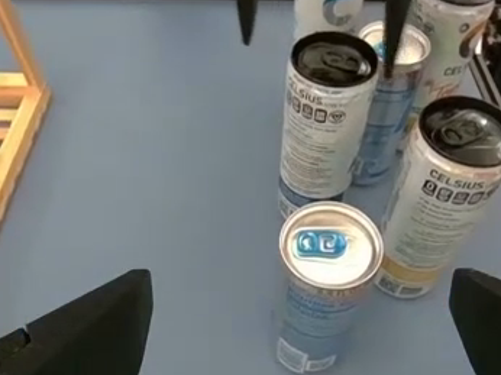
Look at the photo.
To be level with the cans located at column 327, row 284, the gripper must still advance 10.1 centimetres.
Horizontally, the cans located at column 327, row 284 is offset from the gripper to the right.
